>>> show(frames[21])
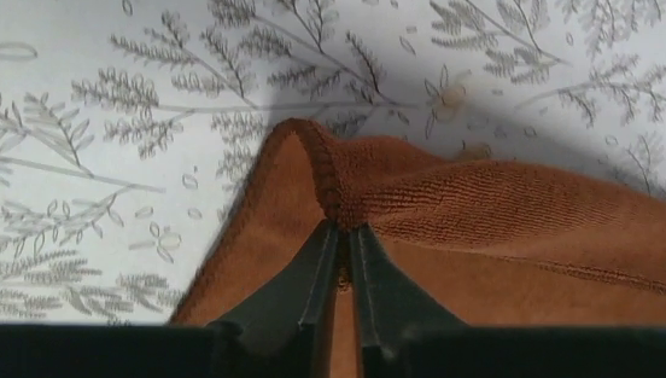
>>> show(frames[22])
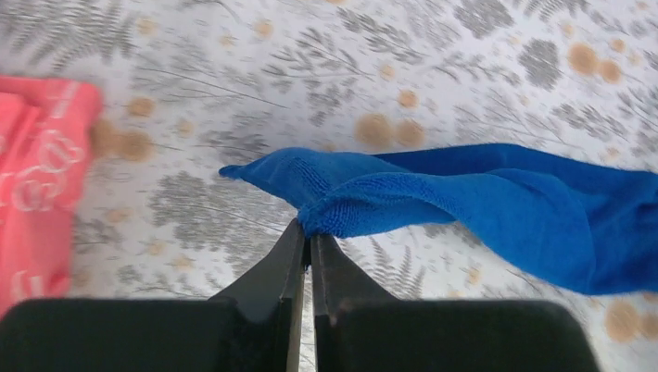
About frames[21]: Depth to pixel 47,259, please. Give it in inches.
7.6 in.
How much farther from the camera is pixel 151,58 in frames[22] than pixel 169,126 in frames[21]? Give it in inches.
8.0 in.
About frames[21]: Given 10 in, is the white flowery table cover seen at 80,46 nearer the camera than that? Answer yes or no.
Yes.
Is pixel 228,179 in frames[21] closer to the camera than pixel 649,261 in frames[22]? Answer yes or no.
Yes.
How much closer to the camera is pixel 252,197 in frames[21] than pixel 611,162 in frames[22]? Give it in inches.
11.2 in.
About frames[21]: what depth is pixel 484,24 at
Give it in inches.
7.5 in.
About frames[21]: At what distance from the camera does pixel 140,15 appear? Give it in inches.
5.9 in.
